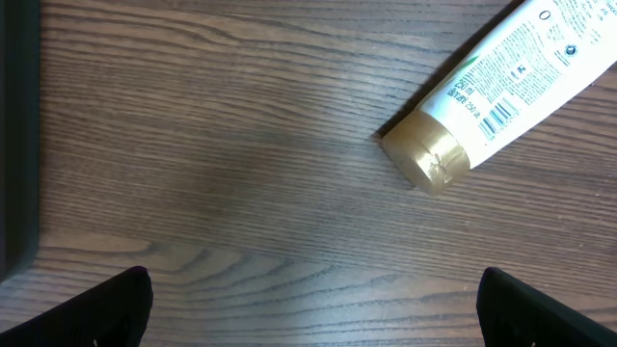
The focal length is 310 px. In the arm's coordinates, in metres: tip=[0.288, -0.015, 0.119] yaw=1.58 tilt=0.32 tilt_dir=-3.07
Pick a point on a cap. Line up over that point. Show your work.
Cap: pixel (425, 150)
Where the gripper would land: (311, 197)
Offset right in the image ≈ 0.061 m
Offset up in the image ≈ 0.037 m
Image right, in the arm's axes = (cos(yaw), sin(yaw)) = (cos(1.58), sin(1.58)) = (-0.009, 1.000)
Image up, in the arm's axes = (-sin(yaw), cos(yaw)) = (-1.000, -0.009)
Move = offset right × image right + offset up × image up = 0.061 × (-0.009, 1.000) + 0.037 × (-1.000, -0.009) = (-0.038, 0.061) m
New position = tip + move = (0.288, -0.015) + (-0.038, 0.061) = (0.250, 0.046) m
Length of the move = √((-0.038)² + 0.061²) = 0.072 m
Lined up before moving (within 0.02 m)? 0.072 ≥ 0.02, so no
